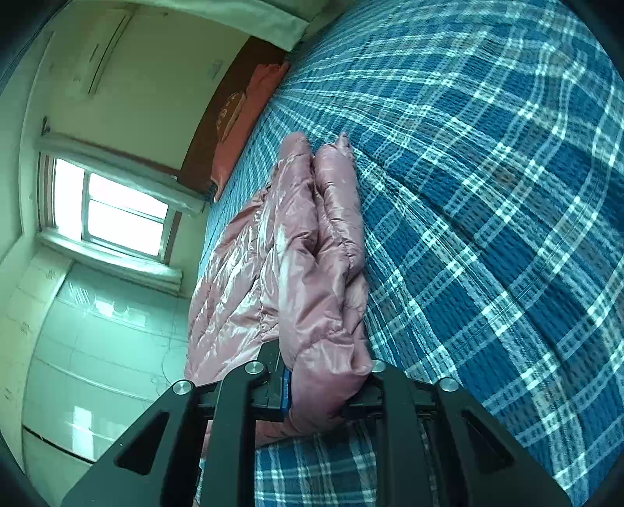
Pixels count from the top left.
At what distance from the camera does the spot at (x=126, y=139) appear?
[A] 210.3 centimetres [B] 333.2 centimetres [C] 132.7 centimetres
C
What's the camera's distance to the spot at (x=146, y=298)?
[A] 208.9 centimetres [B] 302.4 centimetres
A
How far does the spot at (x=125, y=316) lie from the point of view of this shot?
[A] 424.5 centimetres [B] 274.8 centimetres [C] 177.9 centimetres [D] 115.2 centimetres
C
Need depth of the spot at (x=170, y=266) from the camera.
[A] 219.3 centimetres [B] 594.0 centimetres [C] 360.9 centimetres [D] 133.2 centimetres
A
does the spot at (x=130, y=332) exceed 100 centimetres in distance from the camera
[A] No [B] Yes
B
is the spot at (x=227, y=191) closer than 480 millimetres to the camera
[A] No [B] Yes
A
